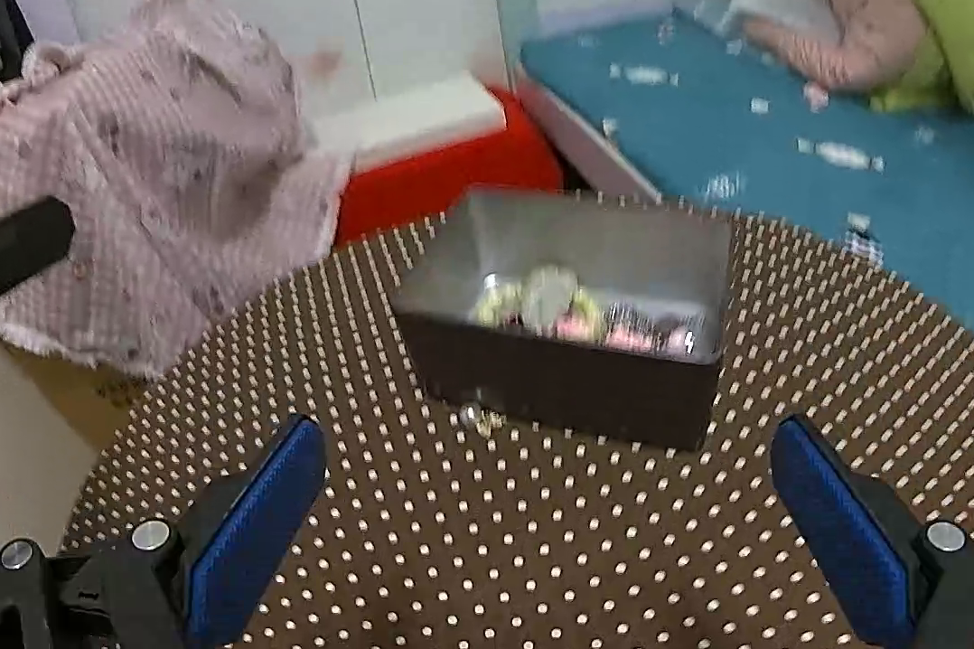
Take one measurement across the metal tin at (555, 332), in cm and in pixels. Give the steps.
Real size ≈ 11.3 cm
Endpoints: (543, 423), (574, 198)
Size in pixels = √((574 - 543)² + (423 - 198)²) = 227 px
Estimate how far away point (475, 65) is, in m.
1.480
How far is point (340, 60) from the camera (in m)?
1.325
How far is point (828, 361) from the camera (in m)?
0.268
